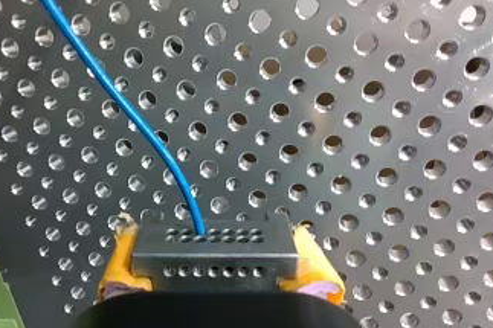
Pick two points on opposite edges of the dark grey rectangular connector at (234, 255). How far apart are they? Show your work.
True span: about 4.3 cm
Endpoints: (132, 260), (296, 252)
Span in the image = sqrt((296 - 132)^2 + (260 - 252)^2) = 164 px
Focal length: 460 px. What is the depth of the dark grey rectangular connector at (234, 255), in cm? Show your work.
Depth = focal length * true span / span in the image = 460 * 4.3 / 164 = 12.1 cm
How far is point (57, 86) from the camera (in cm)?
22.7
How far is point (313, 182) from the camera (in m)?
0.219
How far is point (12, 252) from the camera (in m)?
0.274
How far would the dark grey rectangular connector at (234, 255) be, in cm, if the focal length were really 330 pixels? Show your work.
Depth = focal length * true span / span in the image = 330 * 4.3 / 164 = 8.7 cm
